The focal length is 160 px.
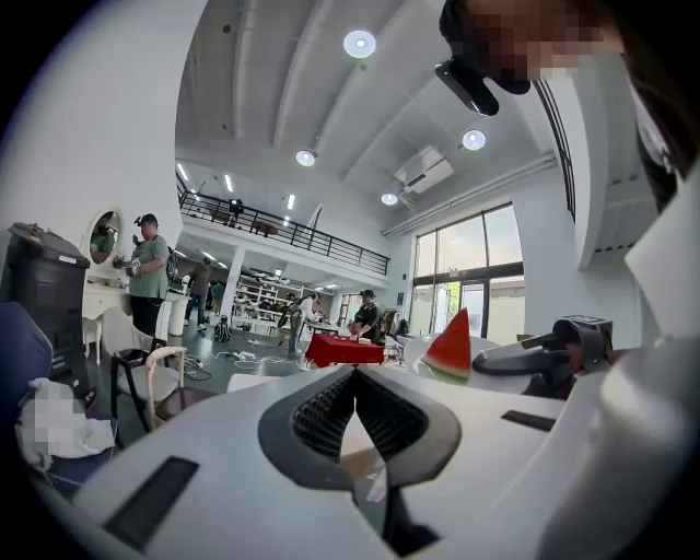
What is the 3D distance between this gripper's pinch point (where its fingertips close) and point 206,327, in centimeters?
475.1

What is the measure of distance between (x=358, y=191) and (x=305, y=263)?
3.592 metres

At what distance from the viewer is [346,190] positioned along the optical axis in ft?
19.081

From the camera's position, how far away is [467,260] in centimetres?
398.6

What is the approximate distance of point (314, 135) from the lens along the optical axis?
4071mm

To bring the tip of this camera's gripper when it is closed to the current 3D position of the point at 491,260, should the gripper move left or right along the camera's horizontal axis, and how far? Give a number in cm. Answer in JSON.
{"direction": "right", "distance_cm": 341.1}

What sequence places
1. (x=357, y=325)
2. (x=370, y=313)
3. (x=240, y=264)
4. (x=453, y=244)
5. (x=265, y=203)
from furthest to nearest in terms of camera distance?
(x=265, y=203), (x=453, y=244), (x=240, y=264), (x=370, y=313), (x=357, y=325)

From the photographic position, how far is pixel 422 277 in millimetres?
5187

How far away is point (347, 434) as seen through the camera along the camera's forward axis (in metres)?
0.537

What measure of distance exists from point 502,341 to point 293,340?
4525 millimetres

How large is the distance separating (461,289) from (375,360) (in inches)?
138.02

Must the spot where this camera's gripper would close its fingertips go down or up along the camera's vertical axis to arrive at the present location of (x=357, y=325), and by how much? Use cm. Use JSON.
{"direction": "down", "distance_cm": 50.3}

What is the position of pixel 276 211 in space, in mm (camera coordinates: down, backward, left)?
(-3402, -7125, 3629)

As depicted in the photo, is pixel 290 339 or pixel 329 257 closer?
pixel 290 339

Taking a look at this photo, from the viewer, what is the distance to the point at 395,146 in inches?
158.43

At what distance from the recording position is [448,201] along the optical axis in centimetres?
417.5

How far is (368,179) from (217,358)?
6.483 metres

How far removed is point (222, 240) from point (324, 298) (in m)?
5.467

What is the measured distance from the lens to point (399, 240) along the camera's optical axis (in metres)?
6.259

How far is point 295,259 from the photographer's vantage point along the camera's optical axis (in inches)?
185.54

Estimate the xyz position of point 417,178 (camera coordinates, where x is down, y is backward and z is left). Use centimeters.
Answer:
(-259.8, -358.3, -160.0)

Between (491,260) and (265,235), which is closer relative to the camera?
(491,260)

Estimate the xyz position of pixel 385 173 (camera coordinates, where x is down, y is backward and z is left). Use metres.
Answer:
(-3.748, -5.006, -1.114)

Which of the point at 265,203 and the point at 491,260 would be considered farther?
the point at 265,203

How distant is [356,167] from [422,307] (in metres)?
5.144

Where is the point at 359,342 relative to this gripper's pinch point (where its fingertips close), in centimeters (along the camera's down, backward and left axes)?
(71.4, -195.2, -7.6)

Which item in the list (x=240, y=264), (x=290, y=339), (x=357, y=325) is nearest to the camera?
(x=357, y=325)
